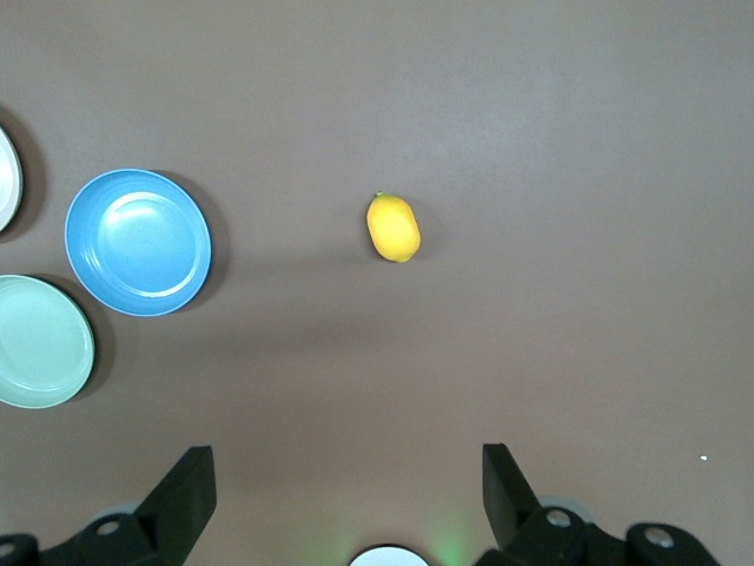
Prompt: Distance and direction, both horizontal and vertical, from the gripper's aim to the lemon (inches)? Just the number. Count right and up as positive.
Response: [+1.2, +3.2]

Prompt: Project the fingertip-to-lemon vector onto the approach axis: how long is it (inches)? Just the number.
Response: 15.6

